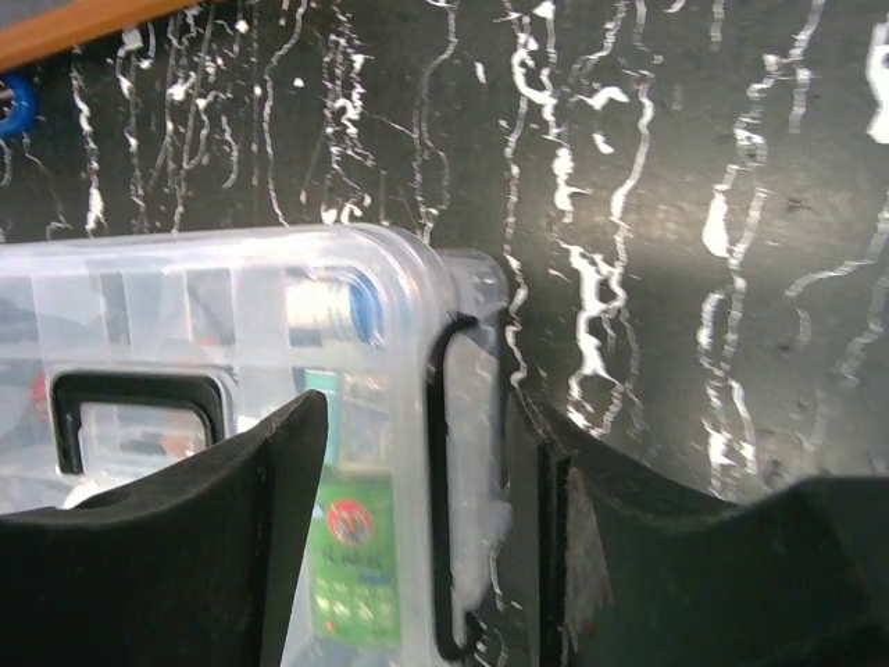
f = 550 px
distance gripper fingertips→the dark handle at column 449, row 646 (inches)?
Around 3.2 inches, I'd say.
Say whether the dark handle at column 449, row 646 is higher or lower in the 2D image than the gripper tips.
In the 2D image, the dark handle at column 449, row 646 appears lower than the gripper tips.
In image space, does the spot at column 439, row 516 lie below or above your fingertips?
The spot at column 439, row 516 appears below the fingertips in the photo.
